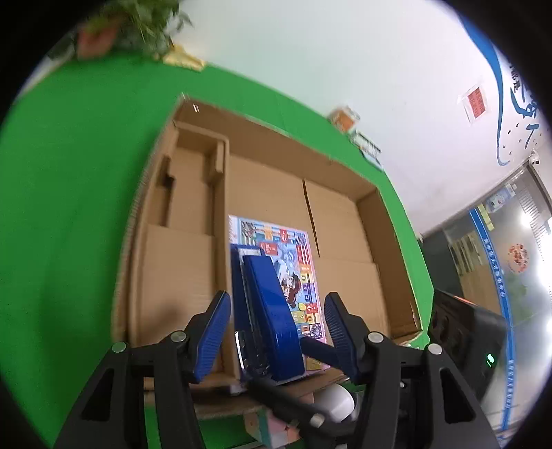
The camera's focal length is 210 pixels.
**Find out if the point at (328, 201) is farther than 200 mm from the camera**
Yes

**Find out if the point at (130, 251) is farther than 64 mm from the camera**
Yes

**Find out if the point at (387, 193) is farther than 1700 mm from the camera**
No

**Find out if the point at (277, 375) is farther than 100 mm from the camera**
Yes

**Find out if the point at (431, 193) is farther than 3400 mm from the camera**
No

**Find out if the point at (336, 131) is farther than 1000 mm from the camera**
No

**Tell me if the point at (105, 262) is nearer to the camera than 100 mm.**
No

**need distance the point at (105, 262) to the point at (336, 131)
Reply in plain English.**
It's about 879 mm.

